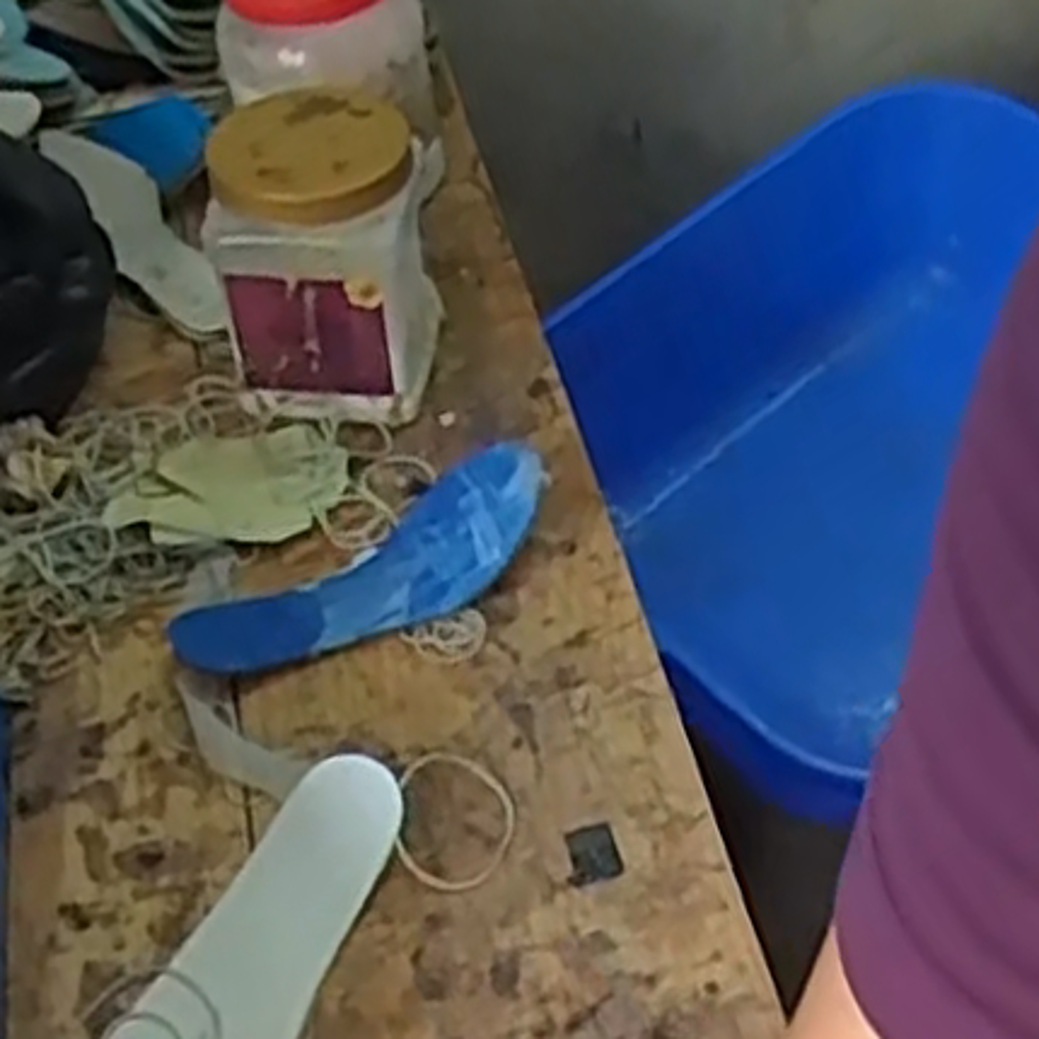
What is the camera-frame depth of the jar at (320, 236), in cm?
96.9
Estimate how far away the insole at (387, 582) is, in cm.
88.6
